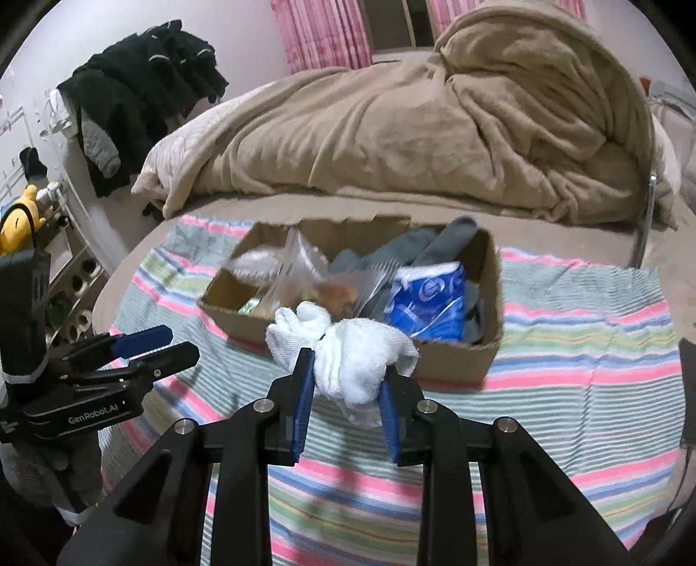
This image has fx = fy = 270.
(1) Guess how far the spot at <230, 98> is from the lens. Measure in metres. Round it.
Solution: 1.77 m
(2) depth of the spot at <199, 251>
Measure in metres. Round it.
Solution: 0.42 m
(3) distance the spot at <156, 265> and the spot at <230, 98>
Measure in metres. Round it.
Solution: 2.23 m
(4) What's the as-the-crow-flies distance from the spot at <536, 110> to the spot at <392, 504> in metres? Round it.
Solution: 0.52 m
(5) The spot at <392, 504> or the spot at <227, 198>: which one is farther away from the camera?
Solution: The spot at <227, 198>
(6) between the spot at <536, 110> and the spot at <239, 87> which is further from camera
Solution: The spot at <239, 87>
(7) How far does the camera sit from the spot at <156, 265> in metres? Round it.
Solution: 0.38 m
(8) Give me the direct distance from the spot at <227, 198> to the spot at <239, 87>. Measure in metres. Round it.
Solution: 2.08 m
